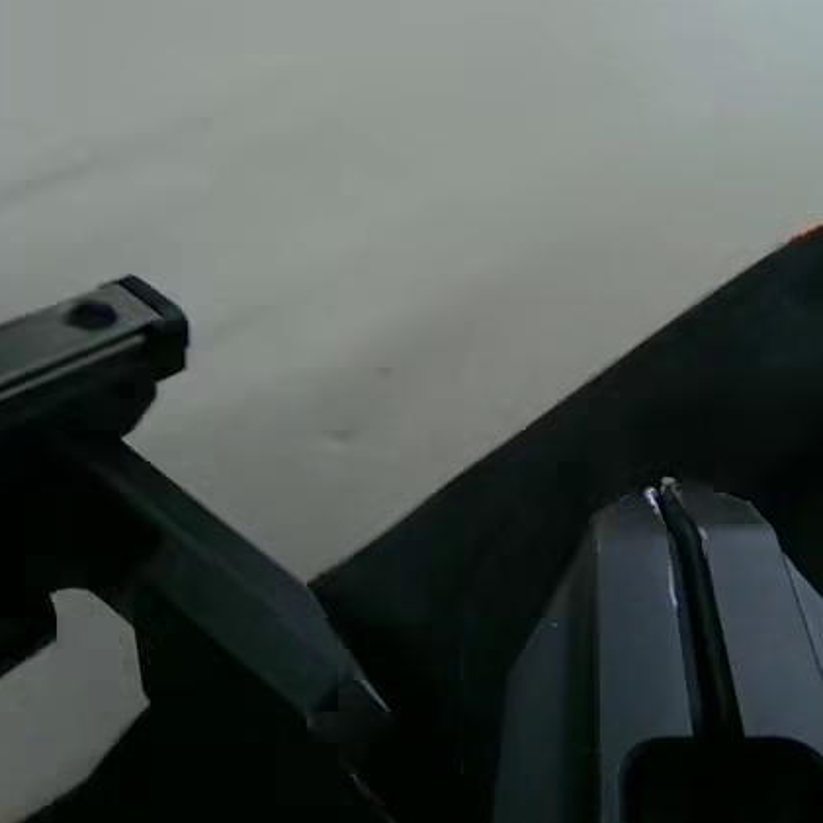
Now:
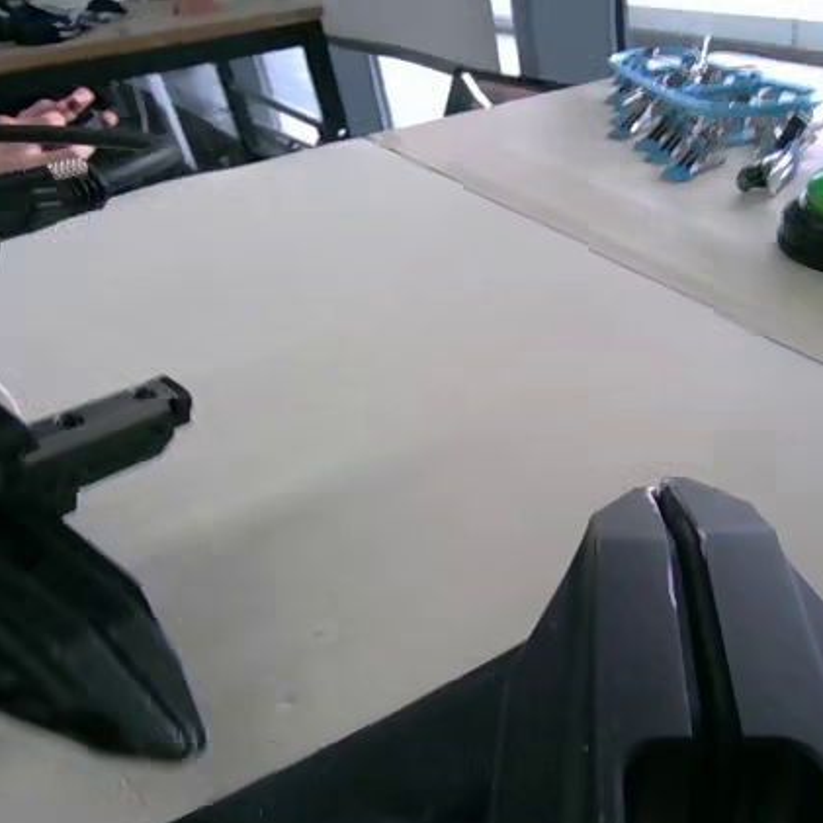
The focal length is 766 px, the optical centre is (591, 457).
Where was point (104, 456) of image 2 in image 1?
moved
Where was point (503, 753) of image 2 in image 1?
on the gripper
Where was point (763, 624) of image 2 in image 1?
on the gripper
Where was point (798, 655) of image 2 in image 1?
on the gripper
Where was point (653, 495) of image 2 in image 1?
on the gripper
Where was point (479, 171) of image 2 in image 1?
out of view
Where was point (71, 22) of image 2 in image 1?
out of view
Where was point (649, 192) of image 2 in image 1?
out of view
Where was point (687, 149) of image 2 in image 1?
out of view
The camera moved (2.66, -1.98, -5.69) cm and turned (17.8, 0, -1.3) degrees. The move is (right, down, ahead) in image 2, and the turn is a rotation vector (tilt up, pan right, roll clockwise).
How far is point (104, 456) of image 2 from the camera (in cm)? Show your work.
Match in image 1: it moved, so can't triangulate
Depth ≈ 19.5 cm
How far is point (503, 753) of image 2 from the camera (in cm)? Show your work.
Match in image 1: it moves with the camera, so can't triangulate
Depth ≈ 6.5 cm
